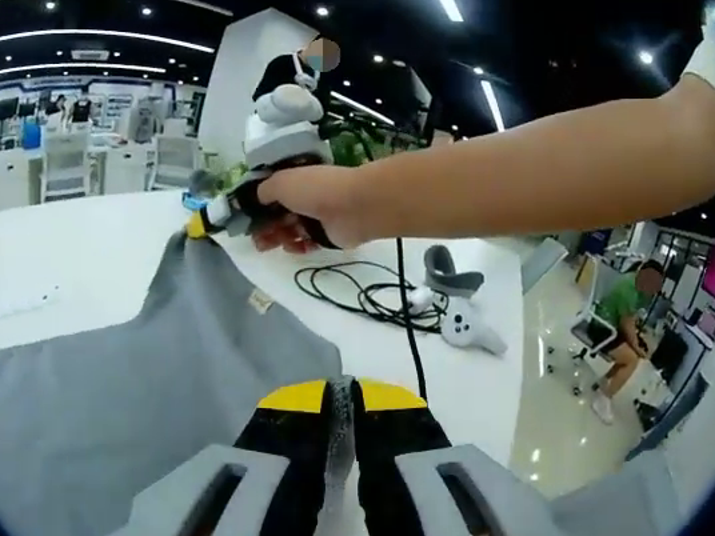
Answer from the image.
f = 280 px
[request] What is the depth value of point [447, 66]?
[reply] 3.31 m
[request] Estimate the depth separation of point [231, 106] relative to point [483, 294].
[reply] 1.93 m
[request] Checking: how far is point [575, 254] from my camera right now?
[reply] 5.05 m
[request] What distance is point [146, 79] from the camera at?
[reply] 3.35 m
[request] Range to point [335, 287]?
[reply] 0.57 m
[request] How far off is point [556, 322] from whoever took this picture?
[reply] 2.66 m
